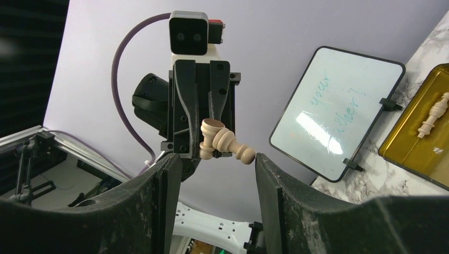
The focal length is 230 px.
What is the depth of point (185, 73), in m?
0.229
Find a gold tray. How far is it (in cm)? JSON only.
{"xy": [418, 154], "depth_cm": 37.3}
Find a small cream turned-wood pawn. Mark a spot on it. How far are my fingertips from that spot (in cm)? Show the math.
Where the fingertips would meet: pixel (217, 157), depth ≈ 14.9 cm
Small cream turned-wood pawn: pixel (225, 144), depth ≈ 14.8 cm
Forward = object depth - fingertip depth = 14.8 - 14.9 = -0.1 cm
Right of the fingertips ≈ 0.5 cm
Down from the fingertips ≈ -0.9 cm
Distance = √(forward² + right² + down²) = √((-0.1)² + 0.5² + (-0.9)²) = 1.0 cm
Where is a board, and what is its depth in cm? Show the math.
Location: (332, 110)
Opposite edges: (300, 163), (364, 55)
Apparent size = √((364 - 300)² + (163 - 55)²) = 126 px
Real size ≈ 29.6 cm
Depth = focal length × real size / apparent size = 230 × 29.6 / 126 = 54.0 cm
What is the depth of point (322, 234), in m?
0.051
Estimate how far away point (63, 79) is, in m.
0.767
